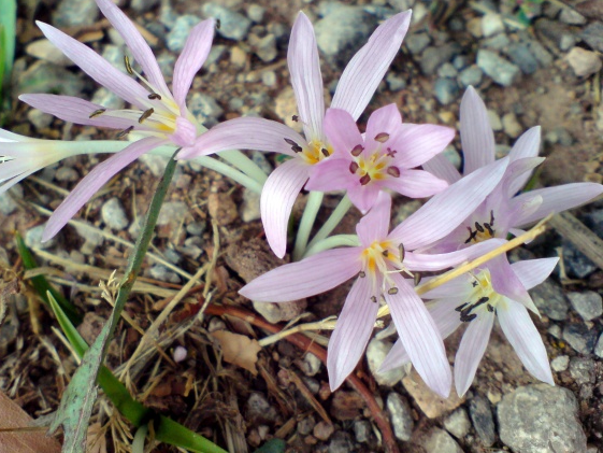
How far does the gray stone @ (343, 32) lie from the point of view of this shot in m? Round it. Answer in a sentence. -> The distance between the lens and the gray stone @ (343, 32) is 0.20 meters.
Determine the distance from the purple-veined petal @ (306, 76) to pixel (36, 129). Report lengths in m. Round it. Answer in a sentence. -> The distance of the purple-veined petal @ (306, 76) from pixel (36, 129) is about 0.08 meters.
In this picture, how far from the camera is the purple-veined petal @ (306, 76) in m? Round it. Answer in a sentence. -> The estimated depth of the purple-veined petal @ (306, 76) from the camera is 0.16 meters.
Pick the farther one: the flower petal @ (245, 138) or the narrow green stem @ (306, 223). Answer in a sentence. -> Of the flower petal @ (245, 138) and the narrow green stem @ (306, 223), the more remote from the camera is the narrow green stem.
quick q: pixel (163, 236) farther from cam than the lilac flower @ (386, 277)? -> Yes.
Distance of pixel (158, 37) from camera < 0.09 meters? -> No.
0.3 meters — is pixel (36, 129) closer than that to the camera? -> Yes.
